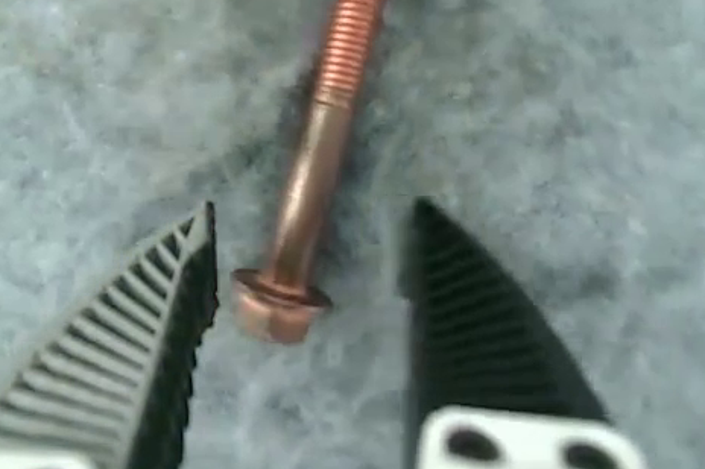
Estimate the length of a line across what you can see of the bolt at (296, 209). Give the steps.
Physical size ~ 6.0 cm
Edges: (272, 341), (333, 8)
Size in pixels = sqrt((333 - 272)**2 + (341 - 8)**2) = 339 px
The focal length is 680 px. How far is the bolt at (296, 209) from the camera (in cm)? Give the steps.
Distance from the camera = focal length * physical size / size in pixels = 680 * 6.0 / 339 = 12.0 cm
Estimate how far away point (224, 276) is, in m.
0.128
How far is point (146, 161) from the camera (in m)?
0.125
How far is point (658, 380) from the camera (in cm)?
13.2
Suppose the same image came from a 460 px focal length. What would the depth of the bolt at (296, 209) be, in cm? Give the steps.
Distance from the camera = focal length * physical size / size in pixels = 460 * 6.0 / 339 = 8.1 cm
